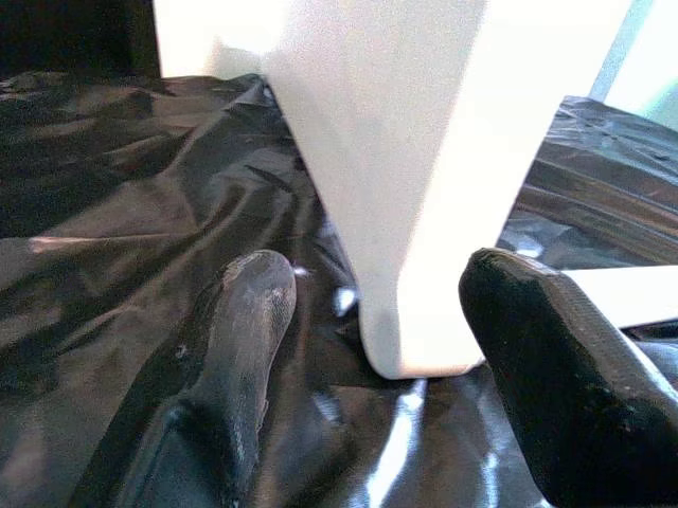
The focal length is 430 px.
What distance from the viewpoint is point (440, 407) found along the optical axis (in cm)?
19.6

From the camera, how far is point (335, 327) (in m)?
0.23

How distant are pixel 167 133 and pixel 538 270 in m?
0.38

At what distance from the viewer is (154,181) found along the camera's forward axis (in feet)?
1.03

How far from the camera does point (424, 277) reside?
0.18 metres

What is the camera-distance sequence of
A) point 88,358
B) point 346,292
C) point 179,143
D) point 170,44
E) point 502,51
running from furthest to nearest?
point 170,44 > point 179,143 > point 346,292 > point 88,358 > point 502,51

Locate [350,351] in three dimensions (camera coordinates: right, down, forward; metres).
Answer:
(0.002, 0.048, 0.214)

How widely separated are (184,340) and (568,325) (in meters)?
0.06

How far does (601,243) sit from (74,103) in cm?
47.0

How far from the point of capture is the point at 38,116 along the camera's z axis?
1.171ft

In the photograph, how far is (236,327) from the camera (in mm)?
71

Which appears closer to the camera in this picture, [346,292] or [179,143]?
[346,292]

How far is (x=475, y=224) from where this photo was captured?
0.559 ft

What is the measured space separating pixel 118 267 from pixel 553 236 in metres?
0.30

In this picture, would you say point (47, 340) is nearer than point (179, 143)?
Yes

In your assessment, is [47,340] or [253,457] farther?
[47,340]

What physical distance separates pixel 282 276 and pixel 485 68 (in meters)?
0.10

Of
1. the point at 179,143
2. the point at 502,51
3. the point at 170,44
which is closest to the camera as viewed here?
the point at 502,51

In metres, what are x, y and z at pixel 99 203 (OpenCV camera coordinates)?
(-0.161, -0.034, 0.278)

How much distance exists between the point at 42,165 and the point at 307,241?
0.20 meters

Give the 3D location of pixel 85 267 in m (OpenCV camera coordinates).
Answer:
(-0.140, 0.006, 0.228)

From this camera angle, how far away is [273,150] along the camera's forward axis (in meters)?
0.39

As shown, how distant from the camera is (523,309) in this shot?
2.98 inches
